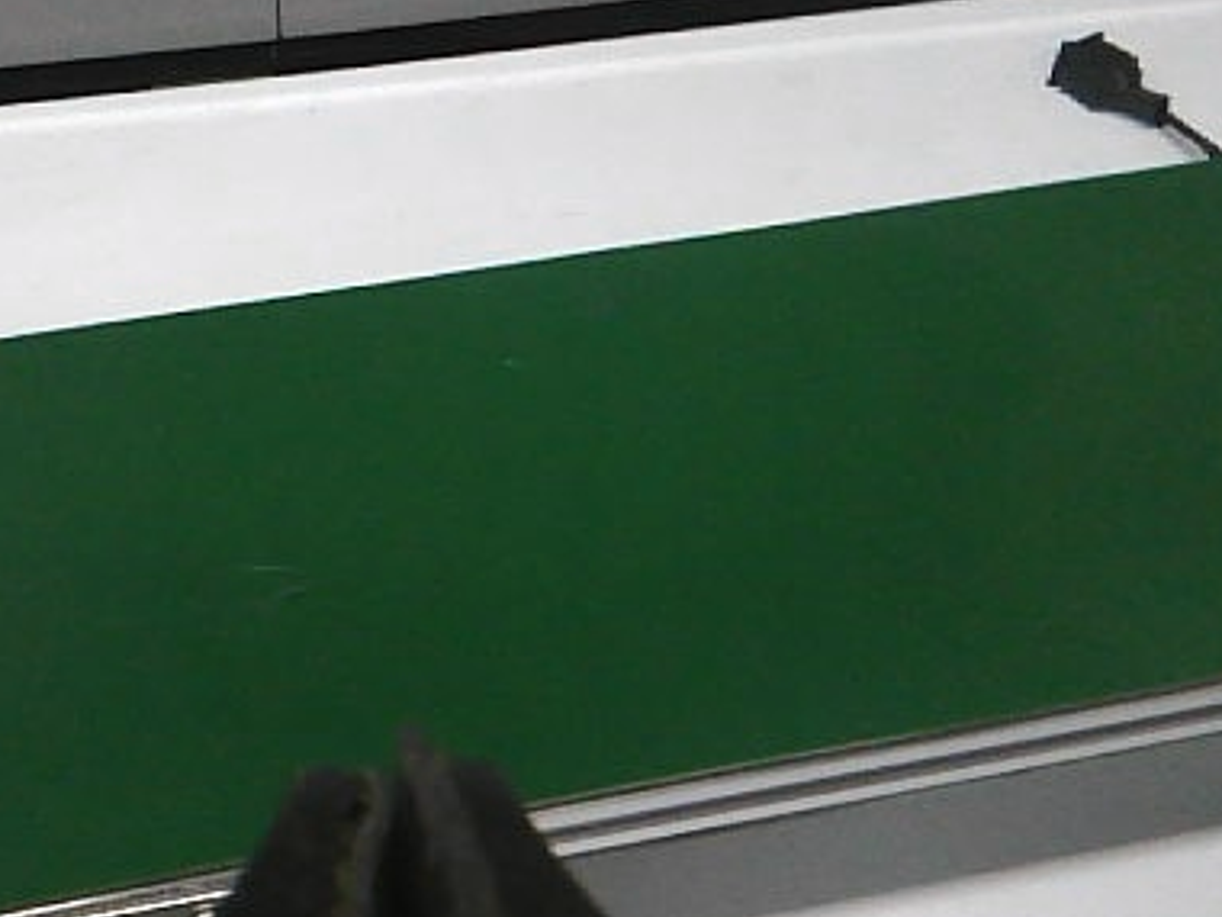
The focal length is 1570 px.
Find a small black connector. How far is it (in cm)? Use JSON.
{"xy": [1094, 65], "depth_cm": 54.1}
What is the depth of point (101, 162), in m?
0.528
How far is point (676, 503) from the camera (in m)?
0.351
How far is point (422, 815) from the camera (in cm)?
10.9
